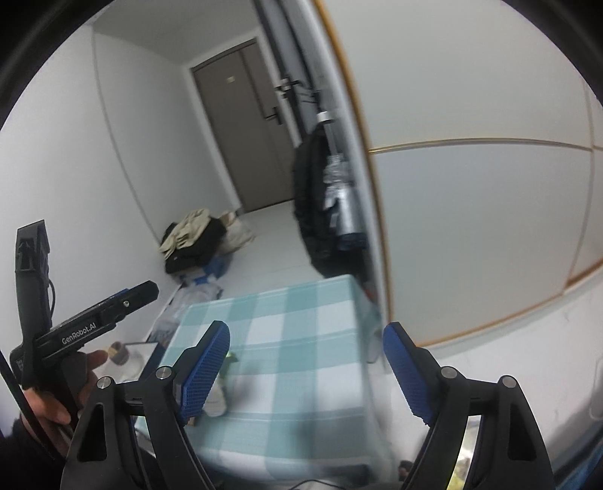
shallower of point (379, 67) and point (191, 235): Point (379, 67).
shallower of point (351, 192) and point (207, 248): Point (351, 192).
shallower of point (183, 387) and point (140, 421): Point (183, 387).
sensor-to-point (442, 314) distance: 511 mm.
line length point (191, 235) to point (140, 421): 1141 mm.
